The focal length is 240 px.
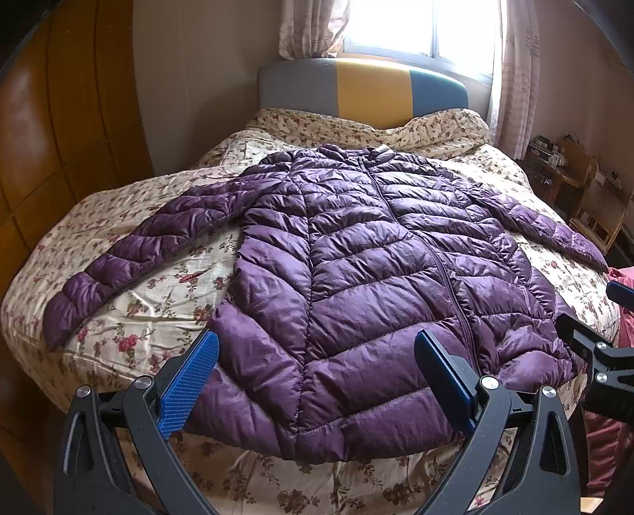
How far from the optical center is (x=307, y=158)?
46.8 centimetres

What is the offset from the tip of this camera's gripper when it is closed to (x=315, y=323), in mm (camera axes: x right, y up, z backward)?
(-1, -8, -47)

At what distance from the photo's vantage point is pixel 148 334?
0.193 m

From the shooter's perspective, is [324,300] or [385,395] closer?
[385,395]

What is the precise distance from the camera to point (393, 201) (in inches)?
14.88

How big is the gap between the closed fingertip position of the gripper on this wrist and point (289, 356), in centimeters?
4.2

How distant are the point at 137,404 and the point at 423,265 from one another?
0.780 feet

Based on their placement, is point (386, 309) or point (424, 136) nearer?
point (386, 309)

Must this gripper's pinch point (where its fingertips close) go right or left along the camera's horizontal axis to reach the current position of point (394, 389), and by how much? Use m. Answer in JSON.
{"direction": "right", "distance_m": 0.050}

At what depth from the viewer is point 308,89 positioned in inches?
36.88

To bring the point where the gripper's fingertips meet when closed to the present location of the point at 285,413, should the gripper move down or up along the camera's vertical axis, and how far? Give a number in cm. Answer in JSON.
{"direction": "down", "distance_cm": 5.5}

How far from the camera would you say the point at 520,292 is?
0.684 ft

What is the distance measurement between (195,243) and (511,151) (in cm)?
178.3

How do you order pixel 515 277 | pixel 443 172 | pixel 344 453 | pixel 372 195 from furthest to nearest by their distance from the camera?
pixel 443 172
pixel 372 195
pixel 515 277
pixel 344 453

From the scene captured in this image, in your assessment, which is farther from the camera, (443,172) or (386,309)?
(443,172)

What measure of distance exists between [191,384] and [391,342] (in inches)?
5.03

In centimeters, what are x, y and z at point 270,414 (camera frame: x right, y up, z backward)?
(-2.8, -9.2, -13.0)

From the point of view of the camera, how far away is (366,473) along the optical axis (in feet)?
0.464

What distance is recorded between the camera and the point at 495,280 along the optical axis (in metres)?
0.219

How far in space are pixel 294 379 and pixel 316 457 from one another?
0.054 m

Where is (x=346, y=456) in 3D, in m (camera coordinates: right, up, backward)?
(0.018, -0.115, -0.114)

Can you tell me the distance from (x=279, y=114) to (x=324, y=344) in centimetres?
112.3

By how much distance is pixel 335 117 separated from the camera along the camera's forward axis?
999mm

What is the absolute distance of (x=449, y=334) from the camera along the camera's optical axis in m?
0.163

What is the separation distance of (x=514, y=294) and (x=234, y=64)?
4.953 ft

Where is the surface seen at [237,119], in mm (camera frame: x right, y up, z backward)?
(-456, 848, -1187)

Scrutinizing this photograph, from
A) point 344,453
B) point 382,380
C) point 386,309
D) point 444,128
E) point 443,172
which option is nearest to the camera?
point 344,453
